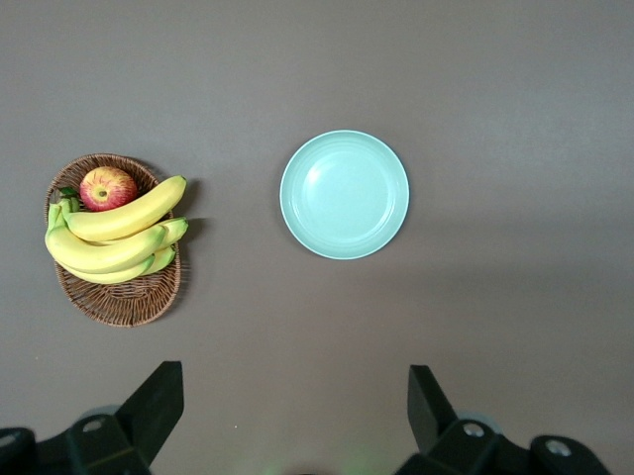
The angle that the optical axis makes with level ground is 81 deg.
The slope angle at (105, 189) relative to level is 11 deg.
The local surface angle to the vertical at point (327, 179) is 89 deg.
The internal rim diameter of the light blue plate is 18.6 cm.
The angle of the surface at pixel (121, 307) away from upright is 59 deg.
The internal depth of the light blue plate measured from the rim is 1.7 cm.
